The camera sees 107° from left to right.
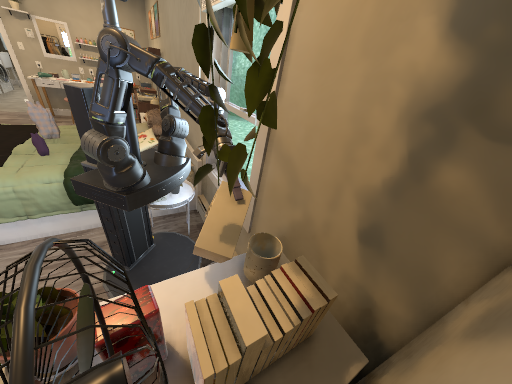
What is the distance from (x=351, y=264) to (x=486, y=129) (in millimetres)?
467

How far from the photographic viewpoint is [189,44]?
179.1cm

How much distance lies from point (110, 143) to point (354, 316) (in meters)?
1.005

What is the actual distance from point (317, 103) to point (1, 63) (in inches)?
339.86

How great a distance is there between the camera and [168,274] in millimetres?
1237

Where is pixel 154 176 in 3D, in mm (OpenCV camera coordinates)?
(-465, -71, 875)

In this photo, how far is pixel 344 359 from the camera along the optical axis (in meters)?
0.532

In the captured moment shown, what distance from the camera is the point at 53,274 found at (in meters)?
1.362

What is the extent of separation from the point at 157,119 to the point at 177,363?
2190mm

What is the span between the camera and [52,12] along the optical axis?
347.4 centimetres

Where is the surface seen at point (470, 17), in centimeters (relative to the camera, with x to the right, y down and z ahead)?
(39.2, -31.9, 34.9)

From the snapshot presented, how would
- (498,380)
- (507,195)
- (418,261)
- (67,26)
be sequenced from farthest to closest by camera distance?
(67,26)
(418,261)
(507,195)
(498,380)

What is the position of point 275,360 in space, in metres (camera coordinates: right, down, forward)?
(0.051, 0.442, 0.501)

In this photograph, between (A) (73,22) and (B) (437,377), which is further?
(A) (73,22)

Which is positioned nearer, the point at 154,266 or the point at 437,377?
the point at 437,377

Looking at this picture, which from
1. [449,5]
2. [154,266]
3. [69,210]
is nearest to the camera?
[449,5]

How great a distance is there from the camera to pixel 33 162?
1557 mm

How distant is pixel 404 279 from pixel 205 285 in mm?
588

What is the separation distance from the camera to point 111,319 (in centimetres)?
33.6

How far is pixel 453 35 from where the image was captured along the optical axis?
0.370 metres

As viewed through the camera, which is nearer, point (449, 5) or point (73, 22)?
point (449, 5)

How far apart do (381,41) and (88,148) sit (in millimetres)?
903

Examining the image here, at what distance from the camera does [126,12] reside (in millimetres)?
3911
